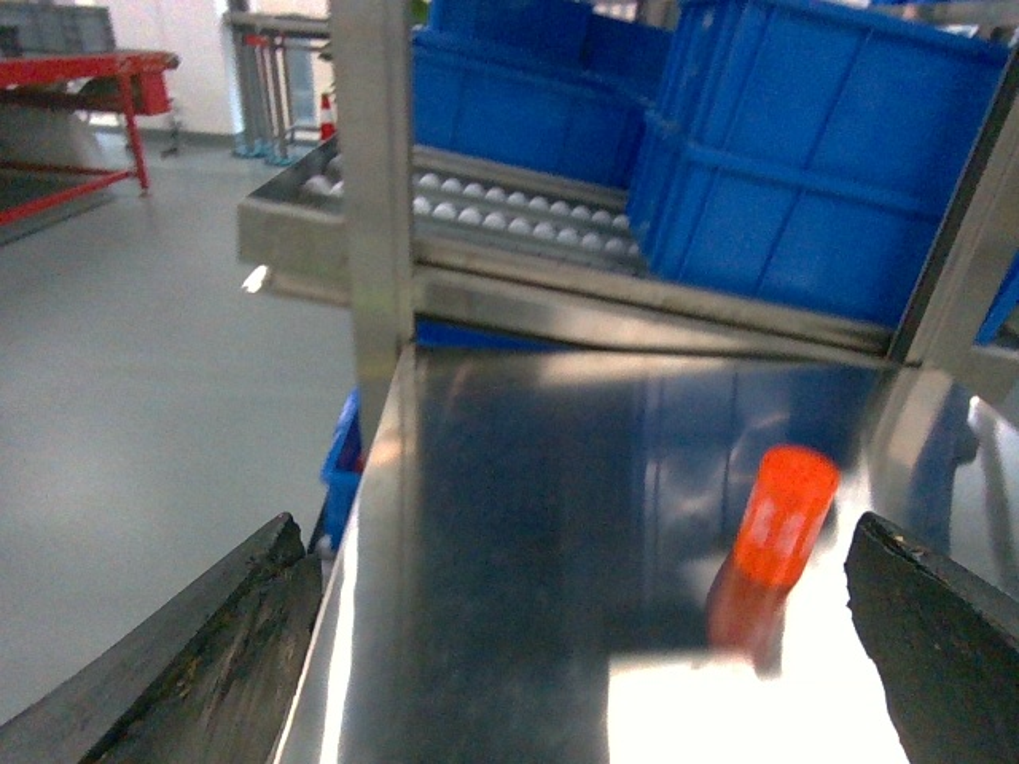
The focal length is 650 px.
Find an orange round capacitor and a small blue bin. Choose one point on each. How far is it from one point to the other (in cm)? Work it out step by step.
Orange round capacitor: at (798, 478), depth ≈ 40.0 cm
Small blue bin: at (341, 473), depth ≈ 93.9 cm
Offset across the image ≈ 44.0 cm
Depth offset = 93.9 - 40.0 = 53.9 cm
Distance = √(offset across the image² + depth offset²) = √(44.0² + 53.9²) = 69.6 cm
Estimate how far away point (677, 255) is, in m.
0.77
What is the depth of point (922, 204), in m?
0.71
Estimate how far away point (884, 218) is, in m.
0.73
